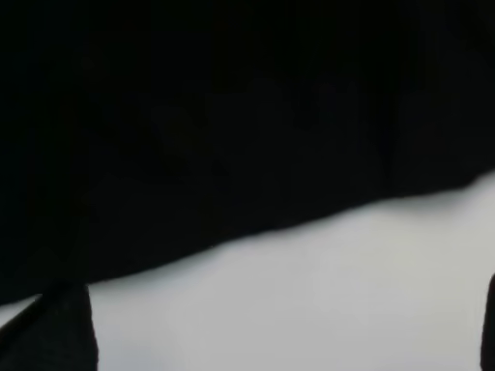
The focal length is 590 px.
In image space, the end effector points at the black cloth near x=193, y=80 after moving up.
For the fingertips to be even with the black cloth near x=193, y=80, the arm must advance 60 millimeters.
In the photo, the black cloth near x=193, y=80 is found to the left of the gripper.
